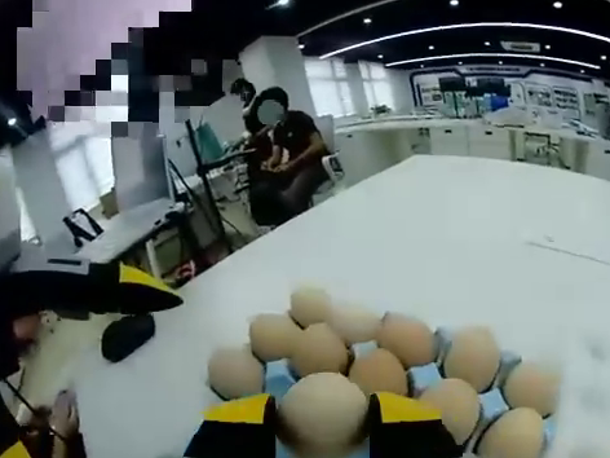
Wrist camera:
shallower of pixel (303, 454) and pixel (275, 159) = pixel (303, 454)
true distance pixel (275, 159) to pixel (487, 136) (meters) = 1.85
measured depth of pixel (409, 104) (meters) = 6.05
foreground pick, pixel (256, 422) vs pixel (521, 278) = pixel (256, 422)
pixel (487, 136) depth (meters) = 1.95
